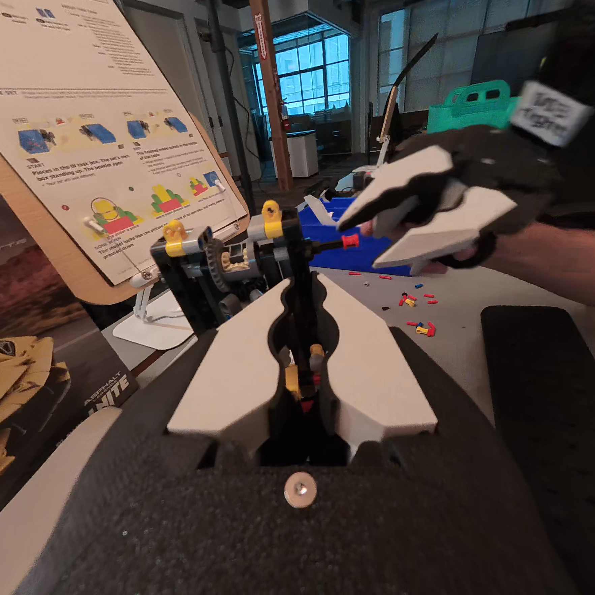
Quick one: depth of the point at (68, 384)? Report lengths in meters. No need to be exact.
0.31 m
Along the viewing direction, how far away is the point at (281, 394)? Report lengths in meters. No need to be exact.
0.07 m
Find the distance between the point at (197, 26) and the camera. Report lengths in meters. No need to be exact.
4.23 m
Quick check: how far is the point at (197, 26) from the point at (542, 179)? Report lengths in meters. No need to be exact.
5.94 m
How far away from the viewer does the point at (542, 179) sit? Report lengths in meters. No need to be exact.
0.17 m
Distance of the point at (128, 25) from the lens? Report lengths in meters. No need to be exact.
0.46 m
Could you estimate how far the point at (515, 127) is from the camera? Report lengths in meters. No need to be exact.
0.20 m
